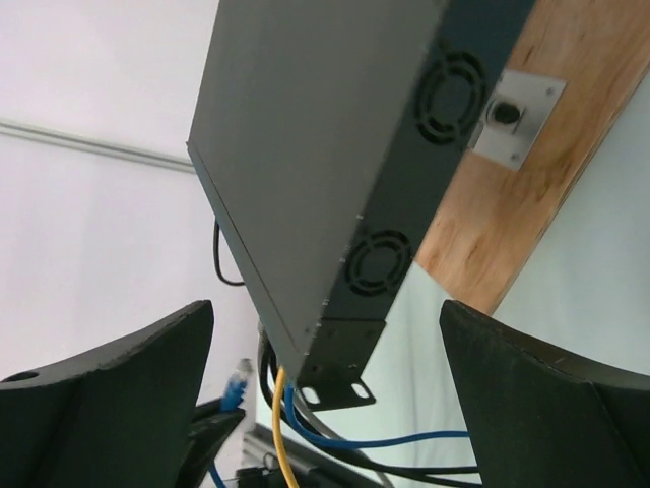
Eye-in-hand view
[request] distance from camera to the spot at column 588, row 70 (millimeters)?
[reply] 392 mm
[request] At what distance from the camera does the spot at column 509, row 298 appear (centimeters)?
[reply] 44.7 cm
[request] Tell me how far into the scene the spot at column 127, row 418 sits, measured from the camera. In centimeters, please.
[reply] 8.7 cm
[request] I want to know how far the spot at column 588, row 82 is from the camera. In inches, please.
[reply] 15.4 in
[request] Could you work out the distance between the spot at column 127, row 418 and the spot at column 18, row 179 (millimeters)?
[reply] 1079 mm
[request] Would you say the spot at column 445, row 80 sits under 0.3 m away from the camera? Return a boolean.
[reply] true
